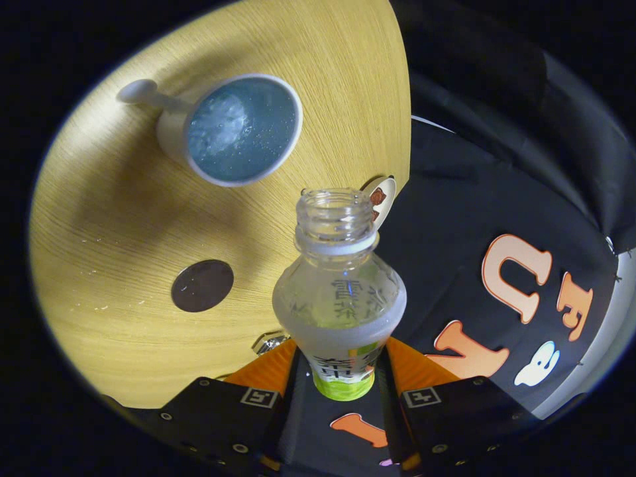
Estimate how far from the lens the surface at 482,319 is. -> It's 481 mm away.
What distance is the surface at 368,176 from the camera at? -> Somewhere near 405 mm.
How far off is the surface at 226,359 from the surface at 354,235? -> Just about 541 mm.
